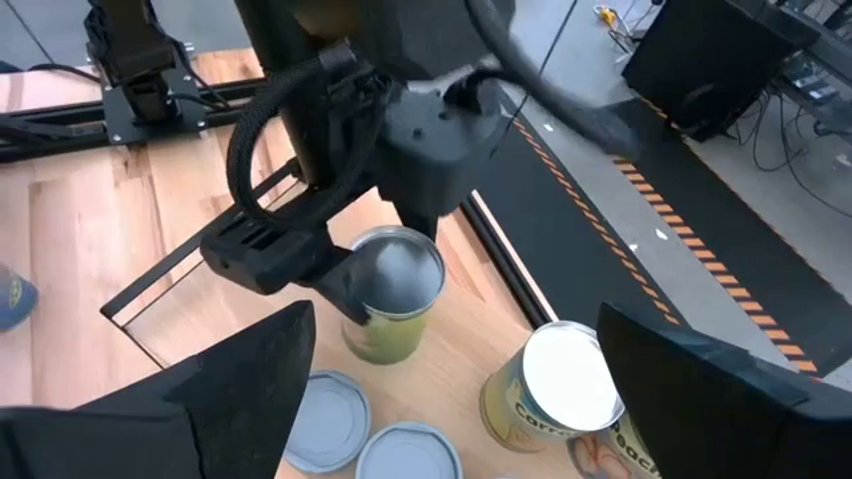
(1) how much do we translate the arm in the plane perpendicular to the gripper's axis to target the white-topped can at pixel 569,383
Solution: 7.9 centimeters right and 11.8 centimeters down
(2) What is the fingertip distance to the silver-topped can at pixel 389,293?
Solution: 16.2 centimeters
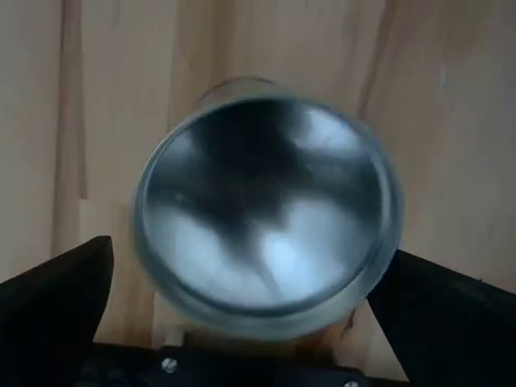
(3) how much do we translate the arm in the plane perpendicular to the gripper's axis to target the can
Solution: 0.3 centimeters right and 2.3 centimeters up
